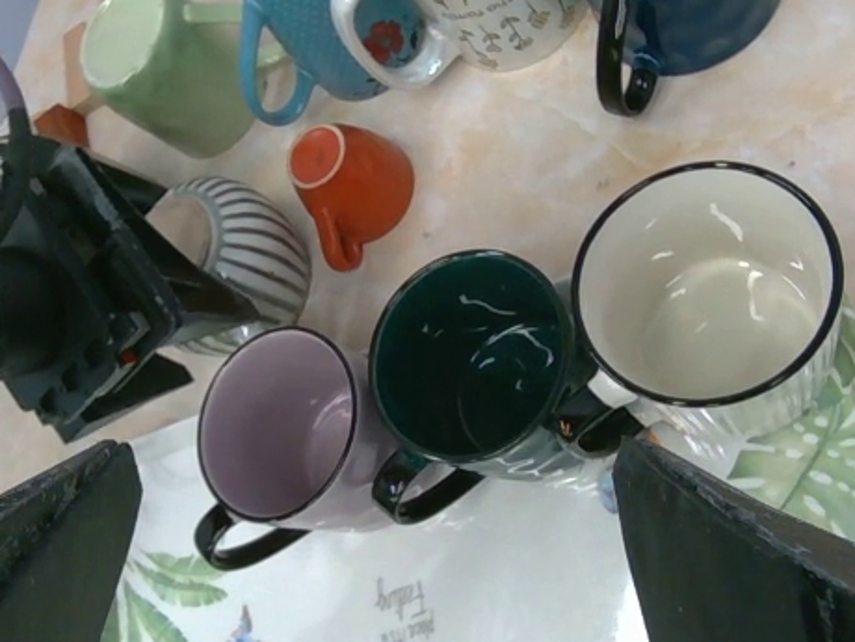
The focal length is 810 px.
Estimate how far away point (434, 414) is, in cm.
37.5
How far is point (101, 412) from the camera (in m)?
0.390
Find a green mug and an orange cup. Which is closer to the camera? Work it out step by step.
Green mug: at (157, 54), depth: about 47.2 cm
Orange cup: at (348, 166), depth: about 42.9 cm
Comparison: 42.9 < 47.2
Closer to the camera: orange cup
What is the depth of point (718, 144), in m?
0.386
